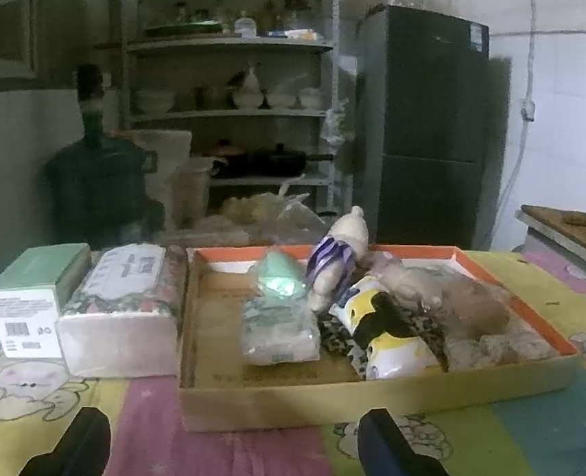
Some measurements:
Of the mint-green soft bag near (278, 276) and the yellow-black-white plush toy near (388, 334), the shallower in depth is the yellow-black-white plush toy.
Of pixel (135, 354) and pixel (538, 200), the shallower in depth is pixel (135, 354).
Of pixel (167, 319) and pixel (438, 140), the shallower in depth is pixel (167, 319).
